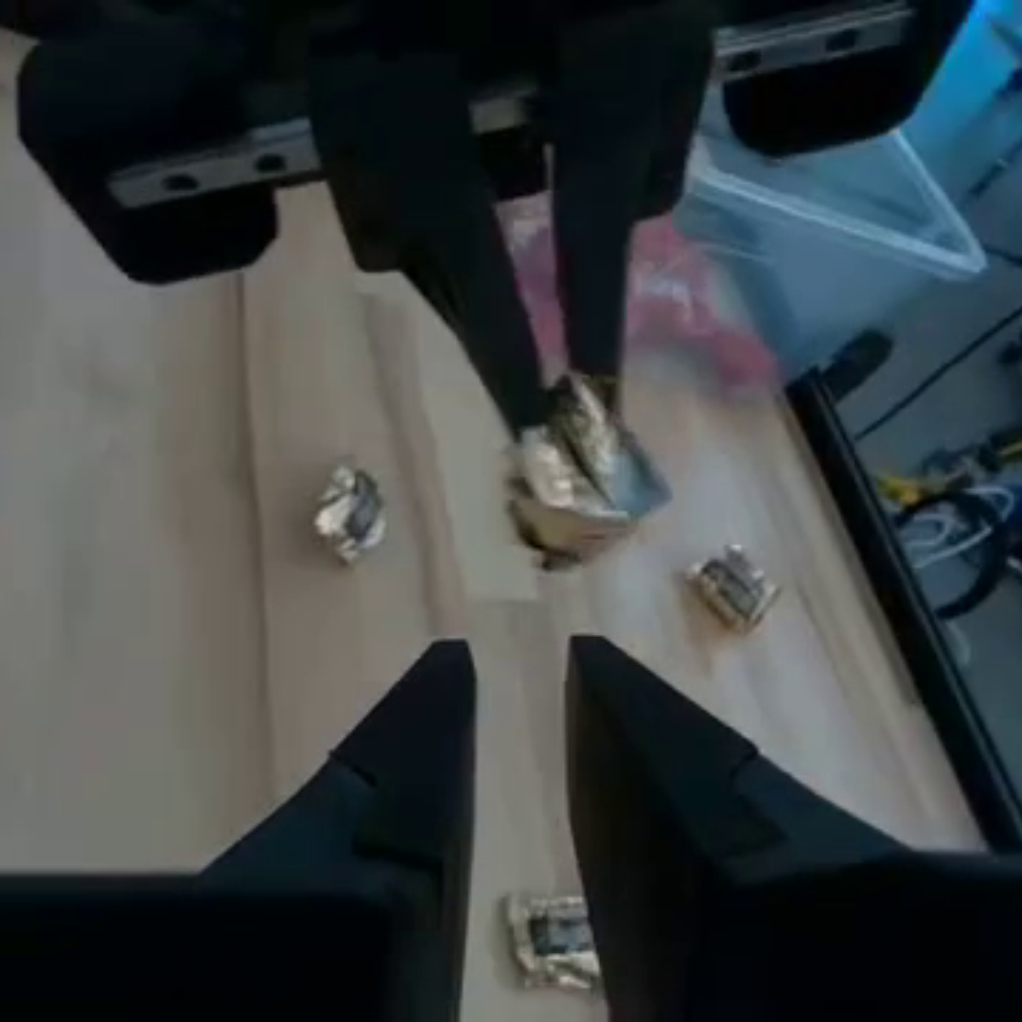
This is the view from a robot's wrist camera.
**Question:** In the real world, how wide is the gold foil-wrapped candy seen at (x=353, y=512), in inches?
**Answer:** 1.3

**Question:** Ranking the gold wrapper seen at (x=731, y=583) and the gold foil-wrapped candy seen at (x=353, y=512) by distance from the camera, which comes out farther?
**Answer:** gold wrapper

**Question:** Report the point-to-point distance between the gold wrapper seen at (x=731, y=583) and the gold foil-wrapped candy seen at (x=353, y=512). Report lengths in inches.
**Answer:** 8.3

